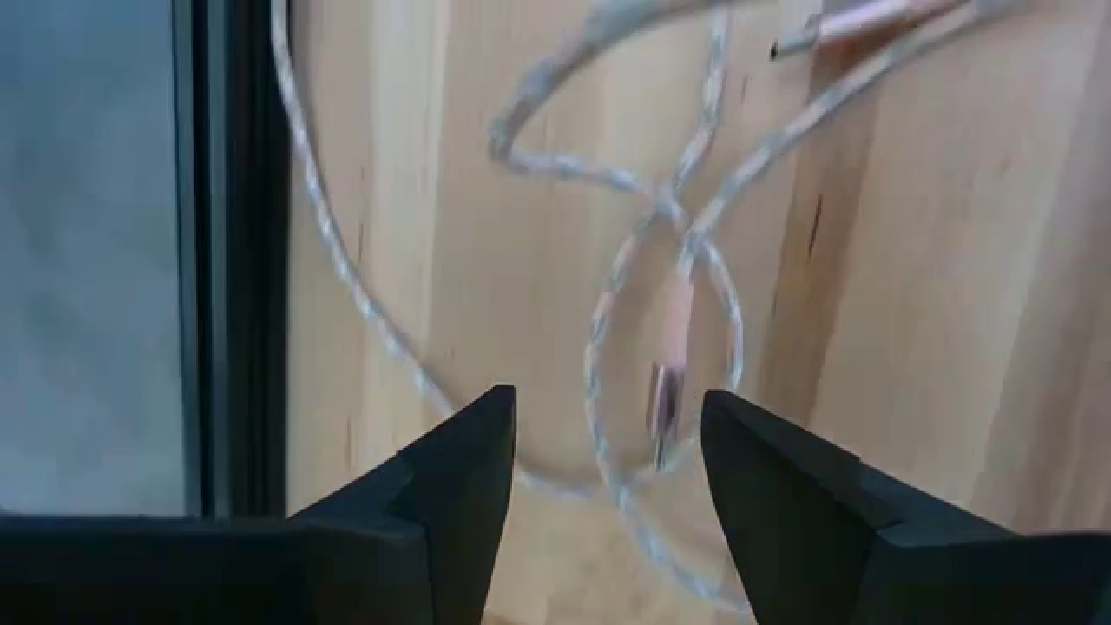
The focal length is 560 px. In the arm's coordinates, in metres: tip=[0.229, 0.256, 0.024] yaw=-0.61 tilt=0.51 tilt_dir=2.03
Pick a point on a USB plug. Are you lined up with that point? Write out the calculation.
USB plug: pixel (669, 386)
Spot straight below the gripper: (659, 384)
Error right in the picture: about 0.002 m
Error up in the picture: about -0.001 m
Picture right, in the arm's axes = (cos(yaw), sin(yaw)) = (cos(-0.61), sin(-0.61)) = (0.820, -0.573)
Picture up, in the arm's axes = (-sin(yaw), cos(yaw)) = (0.573, 0.820)
Move = error right * picture right + error up * picture up = 0.002 * (0.820, -0.573) + (-0.001) * (0.573, 0.820) = (0.001, -0.002) m
Target = tip + move = (0.229, 0.256) + (0.001, -0.002) = (0.230, 0.254) m
Length of the move = sqrt(0.001^2 + (-0.002)^2) = 0.002 m
Lined up (within 0.02 m)? 0.002 < 0.02, so yes
